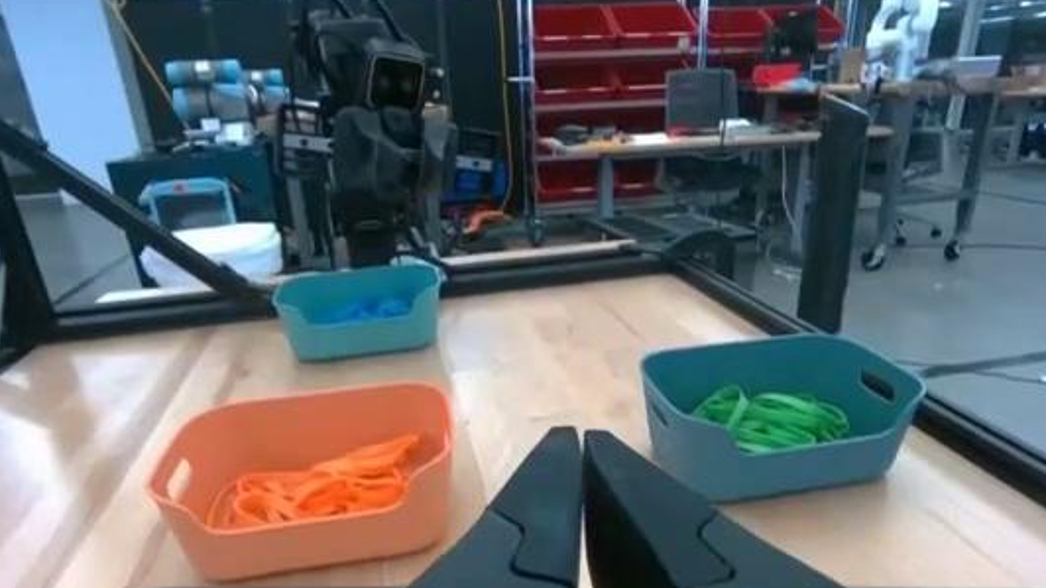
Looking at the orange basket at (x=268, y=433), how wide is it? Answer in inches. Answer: Roughly 6 in.
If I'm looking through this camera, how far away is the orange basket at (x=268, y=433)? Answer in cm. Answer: I'd say 39 cm.
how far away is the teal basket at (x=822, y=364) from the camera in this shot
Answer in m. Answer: The camera is 0.44 m from the teal basket at (x=822, y=364).
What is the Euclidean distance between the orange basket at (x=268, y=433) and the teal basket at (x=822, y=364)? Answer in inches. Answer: Close to 15 in.
